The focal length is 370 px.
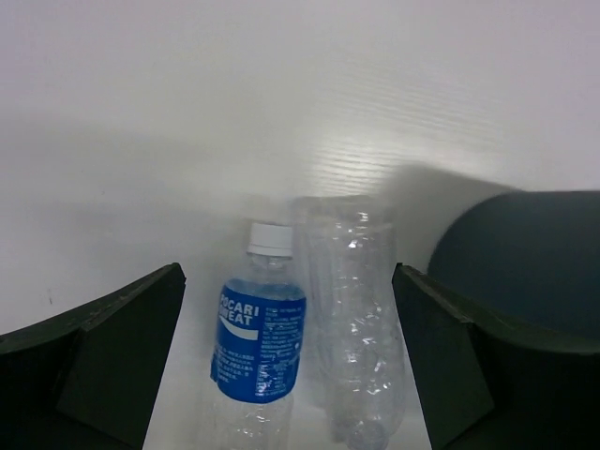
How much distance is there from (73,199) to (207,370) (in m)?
0.17

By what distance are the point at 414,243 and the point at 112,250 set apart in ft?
0.76

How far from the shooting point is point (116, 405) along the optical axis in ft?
0.32

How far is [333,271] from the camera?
11.32 inches

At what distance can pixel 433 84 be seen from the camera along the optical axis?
0.28m

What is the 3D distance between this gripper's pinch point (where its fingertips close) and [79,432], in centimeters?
8.5

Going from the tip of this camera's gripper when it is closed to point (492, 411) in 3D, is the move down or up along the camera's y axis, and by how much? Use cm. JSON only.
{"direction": "down", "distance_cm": 1.9}

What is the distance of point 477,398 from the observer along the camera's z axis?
79 mm

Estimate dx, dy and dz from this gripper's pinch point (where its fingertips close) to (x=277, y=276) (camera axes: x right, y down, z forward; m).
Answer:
(-0.012, 0.017, 0.106)

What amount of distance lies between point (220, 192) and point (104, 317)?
19.1 cm

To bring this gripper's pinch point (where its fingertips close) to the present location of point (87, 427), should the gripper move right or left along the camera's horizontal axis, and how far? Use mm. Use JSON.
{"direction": "left", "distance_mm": 43}

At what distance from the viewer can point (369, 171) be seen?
11.10 inches

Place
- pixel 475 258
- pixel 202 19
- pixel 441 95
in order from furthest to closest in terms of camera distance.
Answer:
pixel 441 95 → pixel 202 19 → pixel 475 258

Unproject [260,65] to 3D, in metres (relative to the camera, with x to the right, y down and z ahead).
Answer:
(-0.031, -0.116, 0.265)

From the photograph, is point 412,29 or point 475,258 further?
point 412,29

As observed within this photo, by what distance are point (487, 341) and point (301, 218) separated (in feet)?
0.70

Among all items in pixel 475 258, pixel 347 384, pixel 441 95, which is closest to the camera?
pixel 475 258

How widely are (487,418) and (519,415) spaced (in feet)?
0.04

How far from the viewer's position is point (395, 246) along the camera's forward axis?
0.29 meters

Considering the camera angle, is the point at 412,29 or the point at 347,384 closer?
the point at 412,29

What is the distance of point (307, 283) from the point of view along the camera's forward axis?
0.946ft

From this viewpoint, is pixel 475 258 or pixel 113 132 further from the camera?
pixel 113 132

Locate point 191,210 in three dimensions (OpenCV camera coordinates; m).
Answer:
(-0.084, -0.011, 0.275)

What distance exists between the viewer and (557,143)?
29.1cm

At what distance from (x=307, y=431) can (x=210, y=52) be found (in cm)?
30.9

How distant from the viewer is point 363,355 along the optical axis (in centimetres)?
29.9

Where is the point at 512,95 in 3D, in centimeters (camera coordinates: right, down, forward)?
(16.2, -10.1, 28.3)
